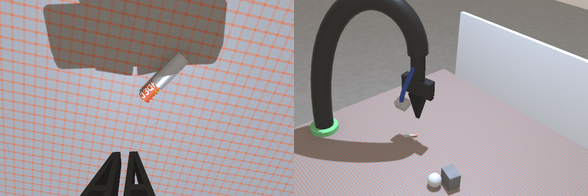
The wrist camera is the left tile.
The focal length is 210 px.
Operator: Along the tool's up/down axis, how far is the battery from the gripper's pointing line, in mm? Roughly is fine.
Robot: up: 13
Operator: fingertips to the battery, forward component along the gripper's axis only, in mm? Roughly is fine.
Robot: 73
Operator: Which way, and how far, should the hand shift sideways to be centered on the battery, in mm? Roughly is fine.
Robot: right: 22
